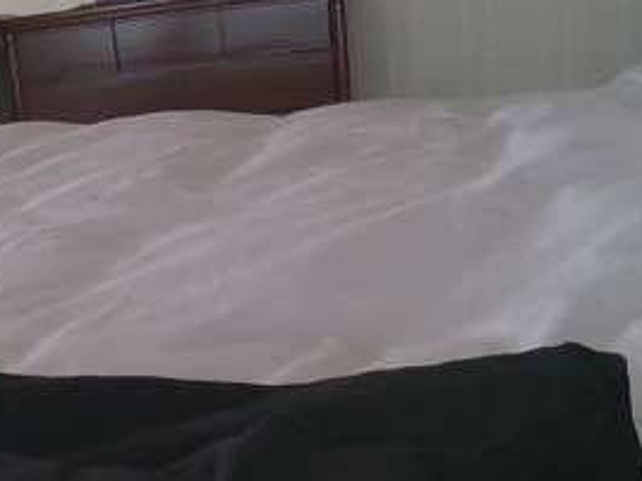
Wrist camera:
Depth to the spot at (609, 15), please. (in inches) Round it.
137 in
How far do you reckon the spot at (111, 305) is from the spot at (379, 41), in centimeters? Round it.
312 cm
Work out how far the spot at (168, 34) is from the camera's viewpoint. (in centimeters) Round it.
309 cm
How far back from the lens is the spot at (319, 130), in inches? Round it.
46 in
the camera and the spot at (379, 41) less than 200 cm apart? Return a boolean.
false
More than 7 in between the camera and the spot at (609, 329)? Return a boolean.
true
